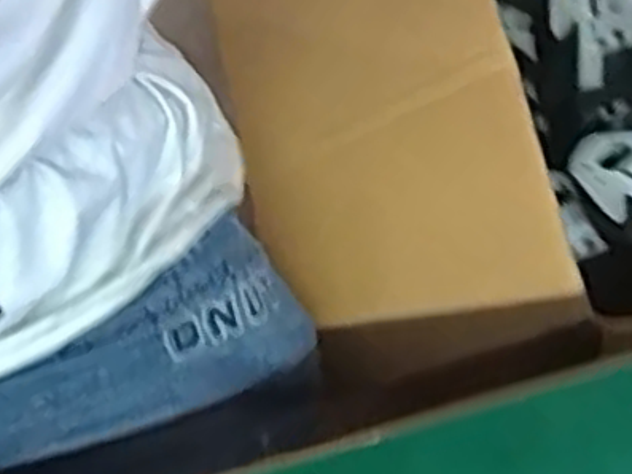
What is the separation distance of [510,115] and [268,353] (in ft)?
0.561

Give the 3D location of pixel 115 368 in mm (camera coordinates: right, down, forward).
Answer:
(-87, 57, 436)

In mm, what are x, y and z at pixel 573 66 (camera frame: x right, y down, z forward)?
(152, -101, 611)

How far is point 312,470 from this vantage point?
33.6 cm

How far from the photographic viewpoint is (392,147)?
54.7cm

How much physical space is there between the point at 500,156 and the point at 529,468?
0.212 metres

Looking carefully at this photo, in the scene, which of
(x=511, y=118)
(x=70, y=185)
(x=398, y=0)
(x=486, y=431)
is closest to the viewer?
(x=486, y=431)

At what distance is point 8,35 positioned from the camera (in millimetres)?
345

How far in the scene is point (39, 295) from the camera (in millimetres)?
400

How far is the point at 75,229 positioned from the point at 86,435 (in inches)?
3.70

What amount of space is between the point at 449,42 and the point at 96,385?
261 mm

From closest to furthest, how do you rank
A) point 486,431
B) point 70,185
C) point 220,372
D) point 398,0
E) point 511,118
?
point 486,431, point 70,185, point 220,372, point 511,118, point 398,0

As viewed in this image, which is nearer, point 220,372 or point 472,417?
point 472,417

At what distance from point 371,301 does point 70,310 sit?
17.5cm

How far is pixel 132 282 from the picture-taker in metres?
0.444

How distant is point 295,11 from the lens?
0.615 meters

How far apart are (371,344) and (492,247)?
81 millimetres

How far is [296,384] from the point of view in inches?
19.35

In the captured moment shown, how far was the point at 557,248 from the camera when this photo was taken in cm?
49.3

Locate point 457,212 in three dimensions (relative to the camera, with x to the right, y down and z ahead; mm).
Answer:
(71, -12, 517)

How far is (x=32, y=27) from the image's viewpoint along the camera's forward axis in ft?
1.149

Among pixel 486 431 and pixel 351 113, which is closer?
pixel 486 431

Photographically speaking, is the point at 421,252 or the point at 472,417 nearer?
the point at 472,417
